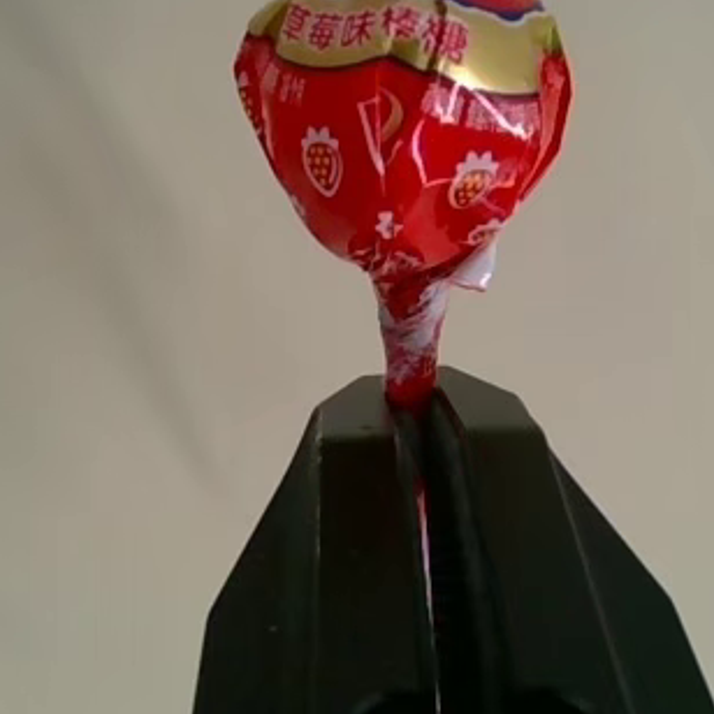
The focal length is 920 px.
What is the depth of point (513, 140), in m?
0.08
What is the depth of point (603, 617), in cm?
6.4
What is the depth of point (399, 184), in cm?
7.5
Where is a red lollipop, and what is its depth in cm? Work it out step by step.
Position in the image: (409, 142)
Opposite edges: (302, 220), (570, 72)
Size in pixels = sqrt((570 - 302)**2 + (220 - 72)**2) = 306 px
Physical size ~ 2.7 cm
Depth = focal length * physical size / size in pixels = 920 * 2.7 / 306 = 8.1 cm
